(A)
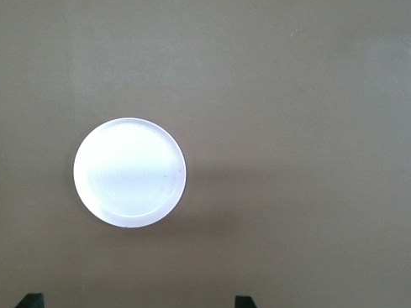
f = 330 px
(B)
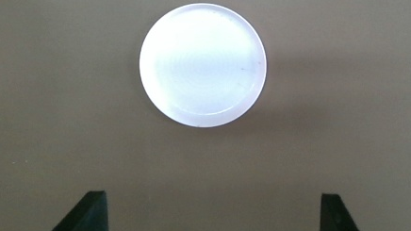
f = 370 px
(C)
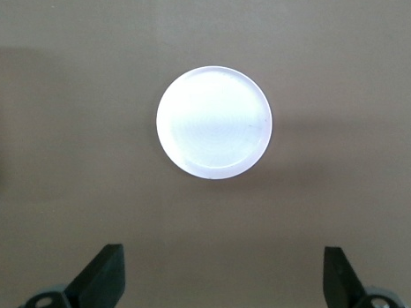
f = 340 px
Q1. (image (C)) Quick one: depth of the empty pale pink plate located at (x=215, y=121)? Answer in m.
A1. roughly 0.562 m

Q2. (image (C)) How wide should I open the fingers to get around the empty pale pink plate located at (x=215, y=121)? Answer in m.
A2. roughly 0.186 m

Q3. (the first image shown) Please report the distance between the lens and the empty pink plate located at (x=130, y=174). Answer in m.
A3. roughly 0.551 m

